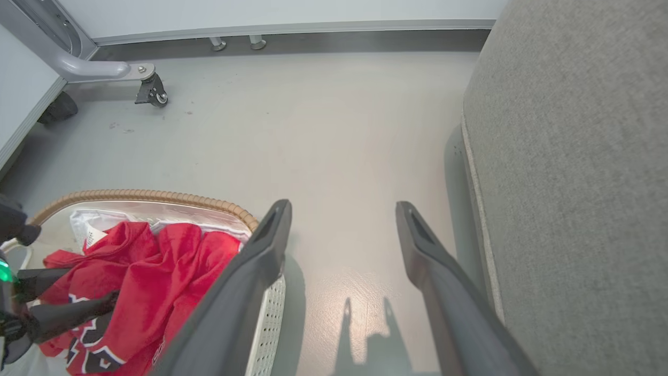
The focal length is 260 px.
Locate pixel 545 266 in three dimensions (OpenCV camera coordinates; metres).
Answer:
(0.138, 0.051, 0.167)

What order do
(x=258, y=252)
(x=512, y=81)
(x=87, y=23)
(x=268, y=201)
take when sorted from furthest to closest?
(x=87, y=23)
(x=268, y=201)
(x=512, y=81)
(x=258, y=252)

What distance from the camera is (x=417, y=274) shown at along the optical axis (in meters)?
0.086

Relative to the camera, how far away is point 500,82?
0.235 m

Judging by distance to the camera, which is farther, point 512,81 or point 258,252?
point 512,81

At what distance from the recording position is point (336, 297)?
1.163 ft

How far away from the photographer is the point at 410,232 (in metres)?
0.091

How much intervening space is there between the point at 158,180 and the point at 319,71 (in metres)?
0.390

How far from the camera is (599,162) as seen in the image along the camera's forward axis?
133mm

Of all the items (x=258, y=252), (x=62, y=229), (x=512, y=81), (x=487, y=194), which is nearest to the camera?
(x=258, y=252)

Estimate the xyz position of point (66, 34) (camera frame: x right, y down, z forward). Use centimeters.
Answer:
(-59.8, -34.3, 54.6)

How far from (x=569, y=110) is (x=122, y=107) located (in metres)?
0.772

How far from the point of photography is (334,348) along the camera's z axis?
12.85 inches

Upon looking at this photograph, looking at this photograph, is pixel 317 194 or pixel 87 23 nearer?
pixel 317 194

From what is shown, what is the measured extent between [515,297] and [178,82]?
0.726 meters

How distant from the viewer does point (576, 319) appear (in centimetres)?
14.0

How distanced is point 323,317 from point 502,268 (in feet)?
0.736

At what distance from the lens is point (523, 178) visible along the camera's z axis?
0.195 metres

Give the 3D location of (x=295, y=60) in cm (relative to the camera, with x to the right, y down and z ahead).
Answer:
(-8.7, -29.4, 59.9)

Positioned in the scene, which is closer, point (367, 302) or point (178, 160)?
point (367, 302)

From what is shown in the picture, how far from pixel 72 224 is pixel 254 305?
36.4cm

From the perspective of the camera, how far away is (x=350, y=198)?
1.378ft

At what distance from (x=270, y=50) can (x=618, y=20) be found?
0.631 meters
